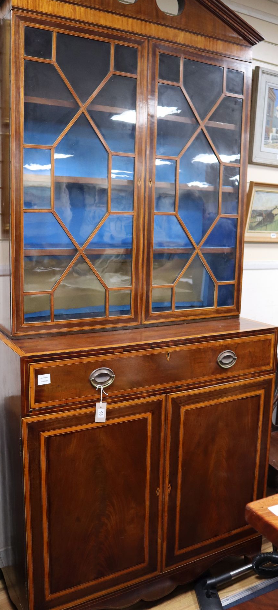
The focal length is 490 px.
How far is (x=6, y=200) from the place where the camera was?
190 centimetres

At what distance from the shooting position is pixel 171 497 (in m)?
2.11

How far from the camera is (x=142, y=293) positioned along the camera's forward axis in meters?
2.15

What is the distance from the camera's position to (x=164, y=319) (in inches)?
87.8

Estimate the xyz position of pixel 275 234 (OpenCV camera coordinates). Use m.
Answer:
(0.87, -0.45, 3.12)

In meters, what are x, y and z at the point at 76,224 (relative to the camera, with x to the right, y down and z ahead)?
(-0.25, -0.33, 1.97)

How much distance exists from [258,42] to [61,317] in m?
1.88

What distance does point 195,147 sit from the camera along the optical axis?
2.24 metres

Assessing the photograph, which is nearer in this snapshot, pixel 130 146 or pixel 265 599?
pixel 265 599

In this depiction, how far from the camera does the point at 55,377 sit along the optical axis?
174 cm

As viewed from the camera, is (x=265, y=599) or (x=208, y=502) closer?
(x=265, y=599)

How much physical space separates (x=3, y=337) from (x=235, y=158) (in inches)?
54.5

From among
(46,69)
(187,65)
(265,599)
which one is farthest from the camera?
(187,65)

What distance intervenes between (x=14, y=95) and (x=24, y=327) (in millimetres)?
861

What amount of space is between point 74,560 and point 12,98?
1.77 meters

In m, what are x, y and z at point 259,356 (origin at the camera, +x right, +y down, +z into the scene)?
(0.57, 0.24, 2.30)

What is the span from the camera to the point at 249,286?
306 centimetres

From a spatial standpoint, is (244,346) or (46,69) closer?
(46,69)

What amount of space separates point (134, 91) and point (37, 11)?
0.47 m

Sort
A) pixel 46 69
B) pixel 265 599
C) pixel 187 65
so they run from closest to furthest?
pixel 265 599 < pixel 46 69 < pixel 187 65

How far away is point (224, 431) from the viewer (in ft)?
7.33

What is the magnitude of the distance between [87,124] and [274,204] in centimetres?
154

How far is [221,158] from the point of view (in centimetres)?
232
